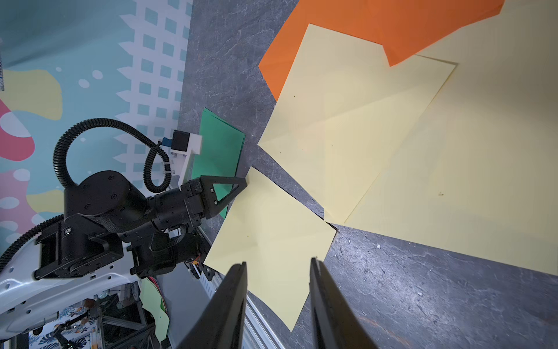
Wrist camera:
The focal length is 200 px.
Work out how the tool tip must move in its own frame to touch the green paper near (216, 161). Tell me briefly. Go 14.4 centimetres left, 10.6 centimetres down and 36.4 centimetres forward.
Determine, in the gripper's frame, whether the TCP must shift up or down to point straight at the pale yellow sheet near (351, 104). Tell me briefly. It's up.
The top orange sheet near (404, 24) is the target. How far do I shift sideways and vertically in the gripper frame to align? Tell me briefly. Shift 13.5 centimetres right and 12.3 centimetres up.
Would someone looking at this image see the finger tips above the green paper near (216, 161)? No.
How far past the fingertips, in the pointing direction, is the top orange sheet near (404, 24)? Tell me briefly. Roughly 18.5 centimetres ahead of the tips.
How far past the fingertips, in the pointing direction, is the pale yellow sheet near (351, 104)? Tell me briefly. That'd be 19.1 centimetres.
